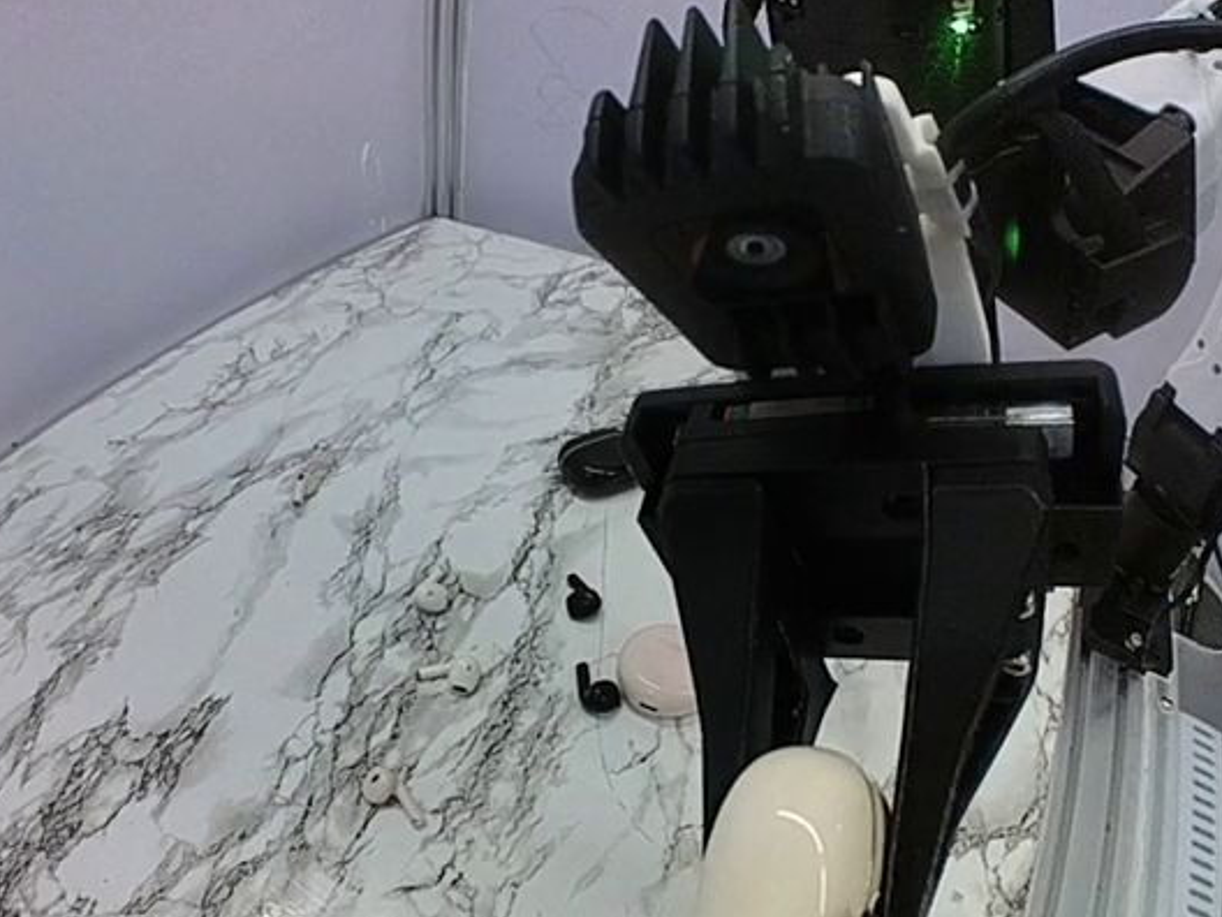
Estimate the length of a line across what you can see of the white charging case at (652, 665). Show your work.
Real size ≈ 4.7 cm
Edge pixels: (645, 627), (662, 718)
Size in the image = √((662 - 645)² + (718 - 627)²) = 93 px
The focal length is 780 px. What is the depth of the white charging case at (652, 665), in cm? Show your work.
Distance from the camera = focal length · real size / size in the image = 780 · 4.7 / 93 = 39.4 cm
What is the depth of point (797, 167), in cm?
7.0
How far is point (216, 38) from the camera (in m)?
0.486
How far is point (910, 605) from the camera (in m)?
0.158
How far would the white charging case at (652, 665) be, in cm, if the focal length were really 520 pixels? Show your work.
Distance from the camera = focal length · real size / size in the image = 520 · 4.7 / 93 = 26.3 cm
